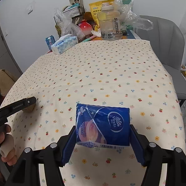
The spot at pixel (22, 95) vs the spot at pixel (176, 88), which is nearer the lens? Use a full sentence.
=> From the camera's viewpoint, the closer of the spot at pixel (22, 95) and the spot at pixel (176, 88) is the spot at pixel (22, 95).
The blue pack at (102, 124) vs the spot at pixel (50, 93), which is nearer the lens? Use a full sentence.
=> From the camera's viewpoint, the closer of the blue pack at (102, 124) and the spot at pixel (50, 93) is the blue pack at (102, 124).
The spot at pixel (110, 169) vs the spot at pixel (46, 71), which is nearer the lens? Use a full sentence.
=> From the camera's viewpoint, the closer of the spot at pixel (110, 169) and the spot at pixel (46, 71) is the spot at pixel (110, 169).
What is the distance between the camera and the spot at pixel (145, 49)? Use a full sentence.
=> Relative to the camera, the spot at pixel (145, 49) sits at a depth of 0.328 m.
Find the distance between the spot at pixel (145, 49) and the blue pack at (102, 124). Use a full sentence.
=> A string stretched from the spot at pixel (145, 49) to the blue pack at (102, 124) would measure 0.370 m.
